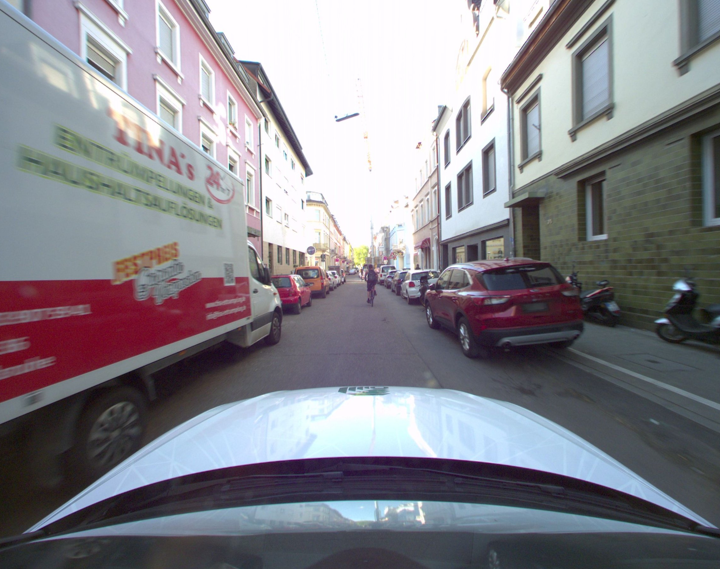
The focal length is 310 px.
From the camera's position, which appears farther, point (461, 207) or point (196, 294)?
point (461, 207)

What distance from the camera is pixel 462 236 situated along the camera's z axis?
16.8 meters

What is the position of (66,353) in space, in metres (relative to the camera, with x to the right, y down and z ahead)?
(-1.88, 0.44, 1.99)

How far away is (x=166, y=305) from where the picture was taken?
2.98 meters

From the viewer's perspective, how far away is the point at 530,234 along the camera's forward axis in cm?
1072

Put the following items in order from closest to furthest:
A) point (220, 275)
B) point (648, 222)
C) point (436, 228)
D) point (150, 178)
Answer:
point (150, 178) < point (220, 275) < point (648, 222) < point (436, 228)

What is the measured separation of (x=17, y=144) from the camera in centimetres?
174

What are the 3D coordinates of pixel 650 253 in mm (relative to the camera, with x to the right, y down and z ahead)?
(5688, -608, 6004)

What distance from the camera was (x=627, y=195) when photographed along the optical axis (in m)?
6.42

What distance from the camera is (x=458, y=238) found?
1762 cm

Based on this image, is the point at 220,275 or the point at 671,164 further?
the point at 671,164

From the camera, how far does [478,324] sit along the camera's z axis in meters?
4.91

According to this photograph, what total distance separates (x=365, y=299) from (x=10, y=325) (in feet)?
47.4

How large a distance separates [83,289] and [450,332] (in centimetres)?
694

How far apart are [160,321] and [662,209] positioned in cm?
823

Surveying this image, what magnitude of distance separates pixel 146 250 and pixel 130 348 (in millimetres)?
847

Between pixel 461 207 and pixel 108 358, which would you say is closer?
pixel 108 358

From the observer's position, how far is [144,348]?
2.66 metres

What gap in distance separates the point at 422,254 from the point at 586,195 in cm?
2121

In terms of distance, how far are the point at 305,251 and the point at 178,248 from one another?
30628 millimetres

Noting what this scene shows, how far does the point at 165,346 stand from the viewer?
2.93 meters

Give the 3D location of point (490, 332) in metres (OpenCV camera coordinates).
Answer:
(2.01, 0.73, 4.79)

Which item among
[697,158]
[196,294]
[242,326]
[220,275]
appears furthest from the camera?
[697,158]
